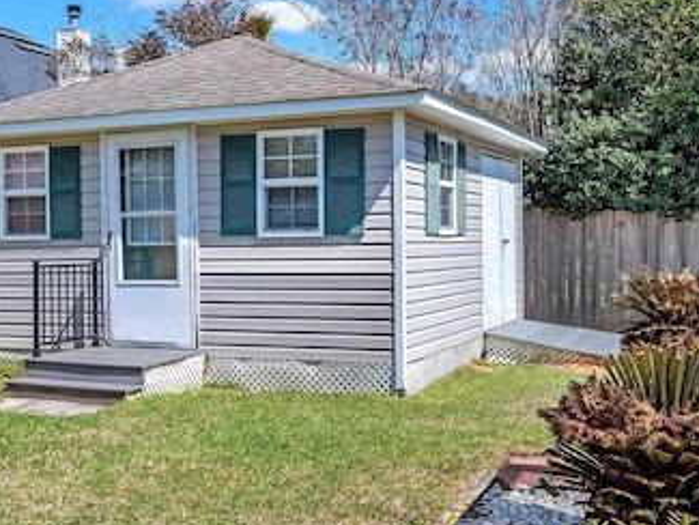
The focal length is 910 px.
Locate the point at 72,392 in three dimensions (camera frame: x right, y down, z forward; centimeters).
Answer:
(-241, 113, 772)

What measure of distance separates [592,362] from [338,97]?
158 inches

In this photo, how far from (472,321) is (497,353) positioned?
0.58 m

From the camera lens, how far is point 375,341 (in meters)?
8.07

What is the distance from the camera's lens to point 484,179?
10740 millimetres

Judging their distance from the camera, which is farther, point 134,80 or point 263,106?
point 134,80

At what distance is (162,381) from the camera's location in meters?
8.00

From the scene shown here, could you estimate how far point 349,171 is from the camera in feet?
26.3

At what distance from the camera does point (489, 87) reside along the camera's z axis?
17.1 metres

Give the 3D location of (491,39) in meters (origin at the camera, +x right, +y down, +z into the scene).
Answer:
(2.62, -4.15, 17.06)

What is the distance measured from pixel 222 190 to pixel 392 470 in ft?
12.3

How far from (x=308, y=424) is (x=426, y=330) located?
218cm

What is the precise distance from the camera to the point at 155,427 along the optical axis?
6.60 meters

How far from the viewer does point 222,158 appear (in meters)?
8.33

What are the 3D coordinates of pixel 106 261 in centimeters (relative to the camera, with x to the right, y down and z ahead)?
(-241, -1, 880)

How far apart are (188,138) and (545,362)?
460cm

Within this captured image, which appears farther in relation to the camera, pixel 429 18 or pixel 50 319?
pixel 429 18

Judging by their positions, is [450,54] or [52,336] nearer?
[52,336]

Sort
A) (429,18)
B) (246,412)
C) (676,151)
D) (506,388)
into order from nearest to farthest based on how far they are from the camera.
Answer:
(246,412) → (506,388) → (676,151) → (429,18)

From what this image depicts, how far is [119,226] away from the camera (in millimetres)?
8740

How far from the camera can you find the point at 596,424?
3347 mm

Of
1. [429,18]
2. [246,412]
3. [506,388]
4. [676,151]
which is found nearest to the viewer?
[246,412]

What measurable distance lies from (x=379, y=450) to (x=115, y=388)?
107 inches
